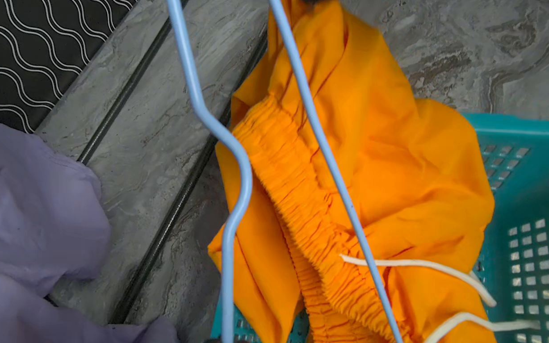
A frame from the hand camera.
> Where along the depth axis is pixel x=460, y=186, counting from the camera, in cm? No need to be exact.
27 centimeters
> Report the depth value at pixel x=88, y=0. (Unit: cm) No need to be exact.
52 centimeters
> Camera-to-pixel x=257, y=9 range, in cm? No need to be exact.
50 centimeters
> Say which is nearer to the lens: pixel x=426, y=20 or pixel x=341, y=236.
pixel x=341, y=236
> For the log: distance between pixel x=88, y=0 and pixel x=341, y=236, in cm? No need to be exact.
60 centimeters
